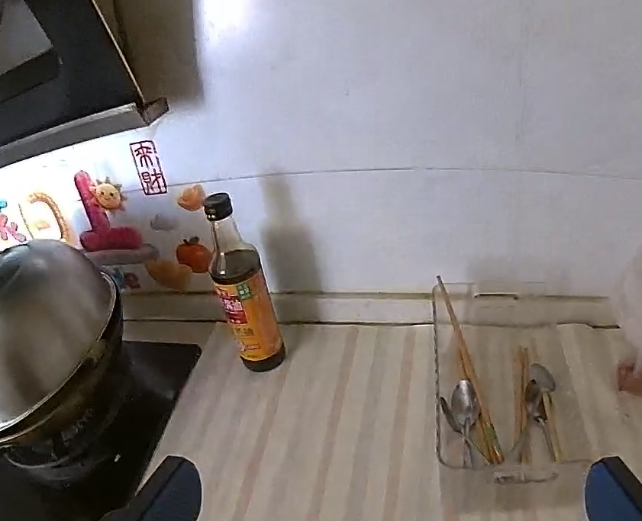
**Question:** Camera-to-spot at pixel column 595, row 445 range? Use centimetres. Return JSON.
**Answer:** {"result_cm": 42}

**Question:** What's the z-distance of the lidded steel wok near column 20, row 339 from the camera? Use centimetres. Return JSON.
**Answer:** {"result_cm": 42}

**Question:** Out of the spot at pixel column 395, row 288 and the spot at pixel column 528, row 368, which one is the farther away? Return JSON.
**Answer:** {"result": "spot at pixel column 395, row 288"}

